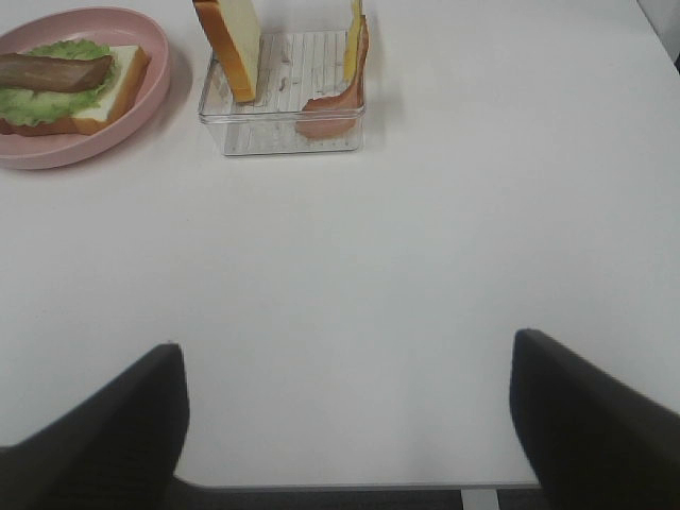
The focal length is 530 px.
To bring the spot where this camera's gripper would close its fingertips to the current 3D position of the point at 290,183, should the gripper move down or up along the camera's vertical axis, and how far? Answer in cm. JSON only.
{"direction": "up", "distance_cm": 7.5}

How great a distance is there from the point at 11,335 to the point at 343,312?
0.229 meters

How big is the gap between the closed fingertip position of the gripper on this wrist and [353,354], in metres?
0.229

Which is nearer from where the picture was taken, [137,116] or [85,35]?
[137,116]

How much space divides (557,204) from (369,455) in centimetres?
23.0

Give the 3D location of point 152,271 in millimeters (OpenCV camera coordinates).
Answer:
(-137, 26, 391)

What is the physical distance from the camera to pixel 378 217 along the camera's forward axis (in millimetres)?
406

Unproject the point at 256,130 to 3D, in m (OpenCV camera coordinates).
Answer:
(-0.066, -0.085, 0.424)

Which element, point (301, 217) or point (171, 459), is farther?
point (301, 217)

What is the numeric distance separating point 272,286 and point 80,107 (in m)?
0.243

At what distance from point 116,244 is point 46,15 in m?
0.302

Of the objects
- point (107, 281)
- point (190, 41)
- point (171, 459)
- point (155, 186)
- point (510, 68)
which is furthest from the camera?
point (190, 41)

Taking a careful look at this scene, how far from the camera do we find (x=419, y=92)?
484mm

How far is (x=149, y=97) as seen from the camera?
46.7cm

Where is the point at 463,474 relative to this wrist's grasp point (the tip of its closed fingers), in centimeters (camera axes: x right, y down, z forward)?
(7.0, 10.3, 18.1)

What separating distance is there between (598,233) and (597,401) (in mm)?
333

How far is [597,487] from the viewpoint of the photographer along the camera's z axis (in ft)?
0.283

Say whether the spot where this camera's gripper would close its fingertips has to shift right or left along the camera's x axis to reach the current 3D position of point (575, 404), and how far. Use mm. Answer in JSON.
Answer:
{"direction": "right", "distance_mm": 40}

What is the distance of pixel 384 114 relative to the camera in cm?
47.1

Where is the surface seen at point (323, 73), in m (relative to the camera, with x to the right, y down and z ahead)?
(-0.015, -0.155, 0.509)

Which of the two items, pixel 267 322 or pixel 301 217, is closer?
pixel 267 322

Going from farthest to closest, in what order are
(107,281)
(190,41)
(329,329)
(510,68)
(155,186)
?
1. (190,41)
2. (510,68)
3. (155,186)
4. (107,281)
5. (329,329)

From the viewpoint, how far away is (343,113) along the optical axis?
16.19 inches

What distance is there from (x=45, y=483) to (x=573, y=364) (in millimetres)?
86

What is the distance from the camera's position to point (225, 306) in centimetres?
37.1

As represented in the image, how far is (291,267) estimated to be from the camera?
38.6 centimetres

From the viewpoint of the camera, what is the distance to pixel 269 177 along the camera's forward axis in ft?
1.433
